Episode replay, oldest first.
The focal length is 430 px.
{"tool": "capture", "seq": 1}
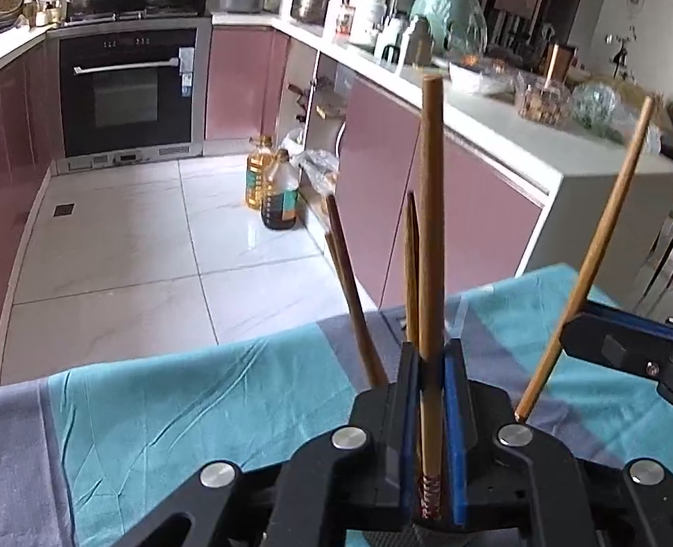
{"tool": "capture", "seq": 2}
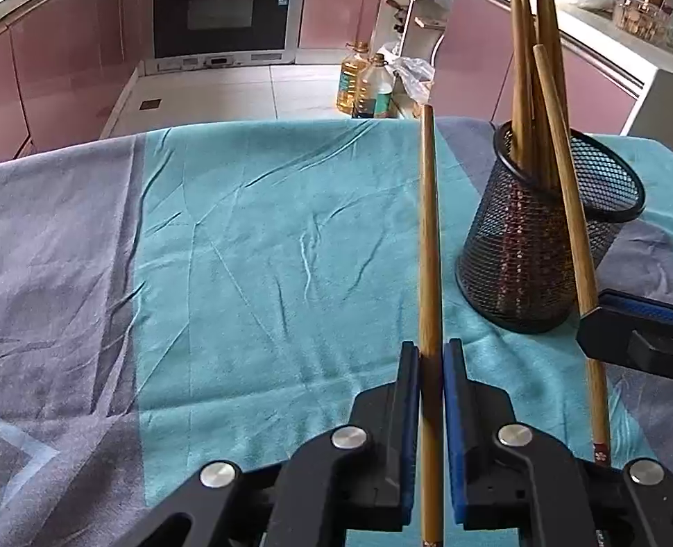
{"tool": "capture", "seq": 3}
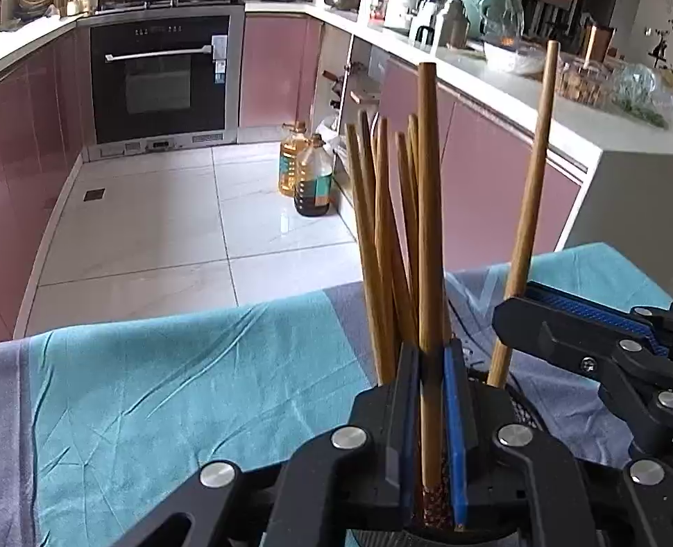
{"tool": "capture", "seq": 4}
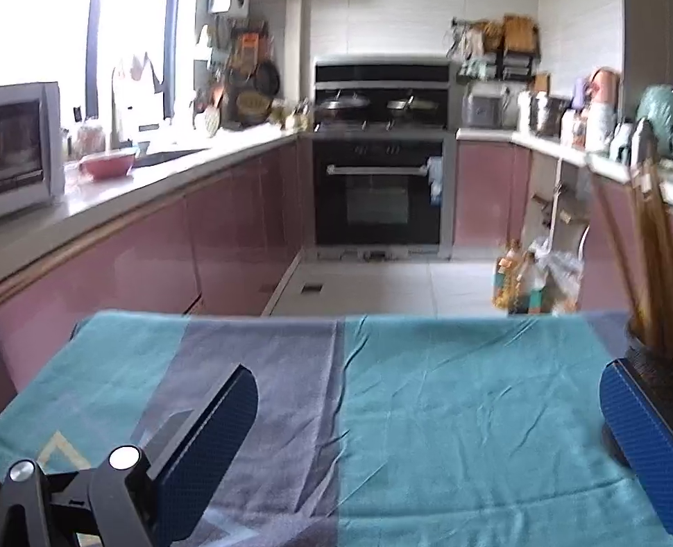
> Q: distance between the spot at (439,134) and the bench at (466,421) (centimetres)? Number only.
213
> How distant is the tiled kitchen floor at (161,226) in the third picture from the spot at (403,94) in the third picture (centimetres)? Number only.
110
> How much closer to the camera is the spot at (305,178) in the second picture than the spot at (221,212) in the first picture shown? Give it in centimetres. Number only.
154
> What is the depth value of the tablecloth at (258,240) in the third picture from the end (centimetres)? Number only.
26
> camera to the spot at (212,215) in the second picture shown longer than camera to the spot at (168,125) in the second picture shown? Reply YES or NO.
NO
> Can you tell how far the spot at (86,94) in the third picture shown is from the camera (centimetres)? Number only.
176
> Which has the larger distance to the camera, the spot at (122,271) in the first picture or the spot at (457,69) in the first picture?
spot at (122,271) in the first picture
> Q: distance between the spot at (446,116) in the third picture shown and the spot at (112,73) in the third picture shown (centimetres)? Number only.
175
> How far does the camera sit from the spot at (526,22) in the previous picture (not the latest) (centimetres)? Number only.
274
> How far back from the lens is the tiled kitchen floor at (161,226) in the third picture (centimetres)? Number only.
164
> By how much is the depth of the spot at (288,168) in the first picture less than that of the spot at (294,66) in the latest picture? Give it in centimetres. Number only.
90
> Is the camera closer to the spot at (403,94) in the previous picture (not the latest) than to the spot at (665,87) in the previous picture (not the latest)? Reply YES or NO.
NO
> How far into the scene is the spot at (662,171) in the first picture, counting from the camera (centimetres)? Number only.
74
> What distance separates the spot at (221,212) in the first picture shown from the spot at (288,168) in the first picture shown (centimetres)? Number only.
40
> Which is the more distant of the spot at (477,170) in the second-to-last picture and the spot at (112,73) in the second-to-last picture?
spot at (112,73) in the second-to-last picture
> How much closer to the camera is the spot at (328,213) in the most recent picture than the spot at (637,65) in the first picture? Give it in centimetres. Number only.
110
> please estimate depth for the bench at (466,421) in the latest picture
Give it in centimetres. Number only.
30
